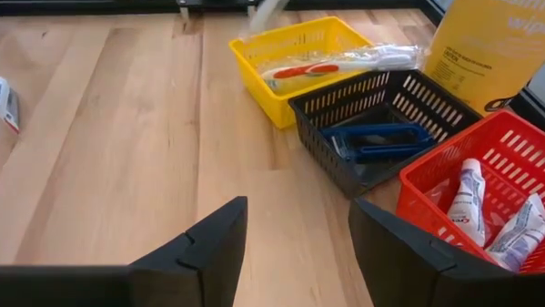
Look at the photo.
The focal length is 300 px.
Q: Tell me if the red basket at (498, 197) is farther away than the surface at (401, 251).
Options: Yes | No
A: Yes
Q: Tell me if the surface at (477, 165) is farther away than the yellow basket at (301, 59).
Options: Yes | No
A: No
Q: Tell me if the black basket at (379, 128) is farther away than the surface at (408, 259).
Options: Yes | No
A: Yes
